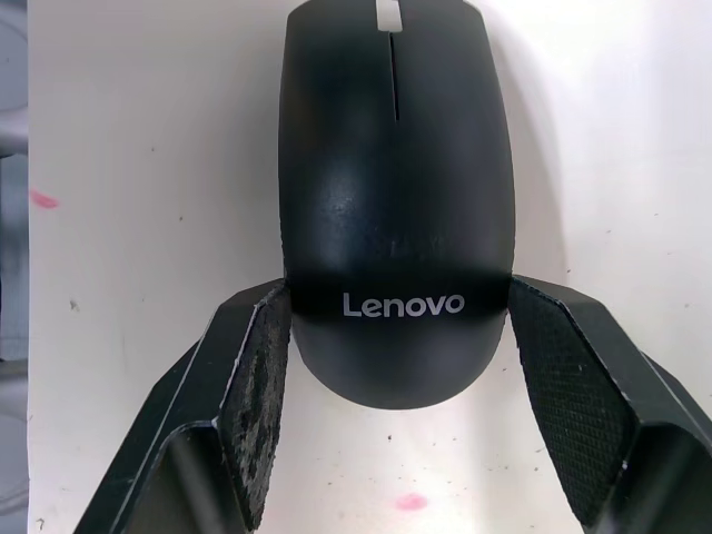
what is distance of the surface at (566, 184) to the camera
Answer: roughly 131 mm
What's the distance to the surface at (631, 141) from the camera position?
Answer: roughly 130 mm
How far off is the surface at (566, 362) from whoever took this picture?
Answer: roughly 73 mm
